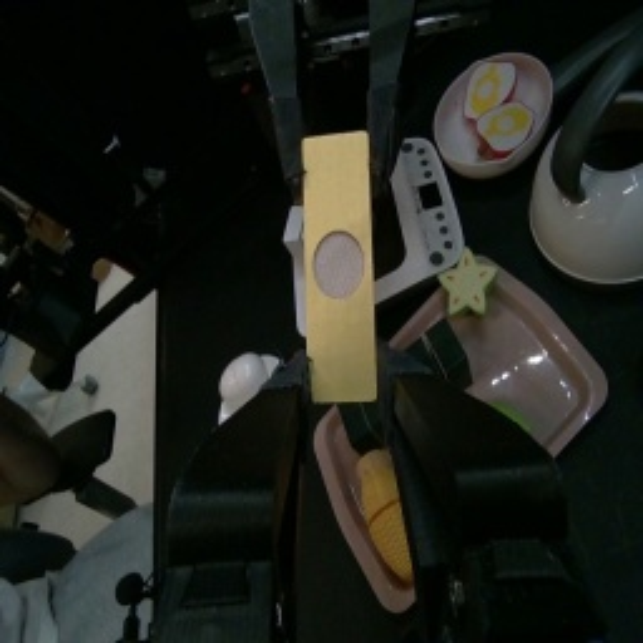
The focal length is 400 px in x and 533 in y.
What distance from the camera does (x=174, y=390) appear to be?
1.599 ft

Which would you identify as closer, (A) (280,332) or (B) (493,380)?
(B) (493,380)

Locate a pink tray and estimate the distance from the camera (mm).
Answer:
(541, 383), 310 mm

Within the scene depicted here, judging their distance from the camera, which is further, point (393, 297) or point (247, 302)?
point (247, 302)

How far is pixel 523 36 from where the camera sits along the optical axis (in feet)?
1.386

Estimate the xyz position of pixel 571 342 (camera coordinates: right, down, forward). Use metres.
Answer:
(0.192, 0.012, 0.300)

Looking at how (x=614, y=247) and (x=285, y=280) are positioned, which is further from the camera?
(x=285, y=280)

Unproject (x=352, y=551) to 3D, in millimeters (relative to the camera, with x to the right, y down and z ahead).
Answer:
(27, 143, 328)

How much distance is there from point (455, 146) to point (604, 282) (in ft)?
0.524

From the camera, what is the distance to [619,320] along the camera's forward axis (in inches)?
11.81

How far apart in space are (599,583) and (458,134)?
30.0cm

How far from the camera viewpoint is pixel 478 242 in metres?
0.381

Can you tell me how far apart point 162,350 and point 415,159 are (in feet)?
1.202

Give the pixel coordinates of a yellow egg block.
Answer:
(337, 267)

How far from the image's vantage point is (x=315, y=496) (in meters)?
0.369

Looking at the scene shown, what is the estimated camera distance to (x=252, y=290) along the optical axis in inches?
19.13

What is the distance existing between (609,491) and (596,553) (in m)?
0.033

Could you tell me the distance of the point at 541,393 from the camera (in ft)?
1.011

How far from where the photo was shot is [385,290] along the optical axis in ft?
1.212
